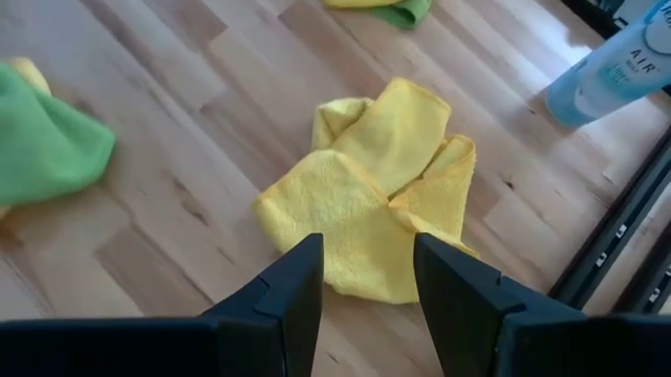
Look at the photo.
The gripper is lined up with the green towel at [404, 15] once it moves 5.4 centimetres to the right and 10.3 centimetres up.
Measured from the camera, the green towel at [404, 15] is 36.1 centimetres away.
The bright yellow microfiber towel at [373, 190] sits 18.2 centimetres from the gripper's fingertips.
